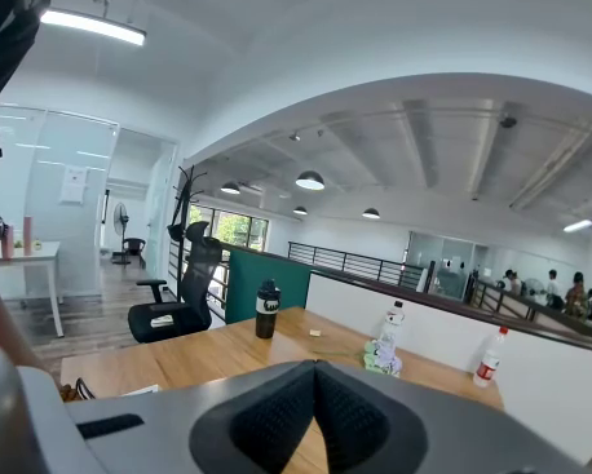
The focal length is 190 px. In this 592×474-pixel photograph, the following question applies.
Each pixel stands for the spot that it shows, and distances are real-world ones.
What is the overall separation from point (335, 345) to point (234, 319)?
0.98 metres

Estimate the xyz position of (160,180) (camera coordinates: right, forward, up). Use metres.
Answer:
(-2.345, 3.083, 1.042)

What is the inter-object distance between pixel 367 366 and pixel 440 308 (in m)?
0.37

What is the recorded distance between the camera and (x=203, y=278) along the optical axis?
132.5cm

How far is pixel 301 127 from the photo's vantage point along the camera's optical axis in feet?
11.59

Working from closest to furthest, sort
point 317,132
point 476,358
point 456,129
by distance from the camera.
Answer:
point 476,358, point 456,129, point 317,132

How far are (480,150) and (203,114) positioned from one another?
4742 mm

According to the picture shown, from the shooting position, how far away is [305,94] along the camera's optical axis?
1305 millimetres

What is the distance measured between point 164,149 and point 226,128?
1754 millimetres

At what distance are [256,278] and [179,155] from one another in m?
2.63

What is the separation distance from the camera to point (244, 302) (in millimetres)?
1308

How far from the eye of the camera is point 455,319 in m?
0.54

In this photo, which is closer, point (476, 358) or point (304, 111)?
point (476, 358)

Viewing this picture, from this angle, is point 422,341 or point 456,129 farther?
point 456,129

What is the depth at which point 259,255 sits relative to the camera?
1.27m

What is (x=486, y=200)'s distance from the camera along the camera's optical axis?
3580 mm

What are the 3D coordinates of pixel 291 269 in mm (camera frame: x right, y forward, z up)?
(-27, 1092, -182)

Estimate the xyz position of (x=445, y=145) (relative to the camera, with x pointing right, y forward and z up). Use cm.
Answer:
(278.3, 302.5, 187.2)

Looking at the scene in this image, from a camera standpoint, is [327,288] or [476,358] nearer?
[476,358]

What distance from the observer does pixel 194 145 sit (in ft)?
8.82

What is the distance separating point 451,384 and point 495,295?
12.464 feet

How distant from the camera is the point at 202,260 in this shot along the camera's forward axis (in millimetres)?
1369

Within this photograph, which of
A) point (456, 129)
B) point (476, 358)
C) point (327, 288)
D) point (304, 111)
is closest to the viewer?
point (476, 358)
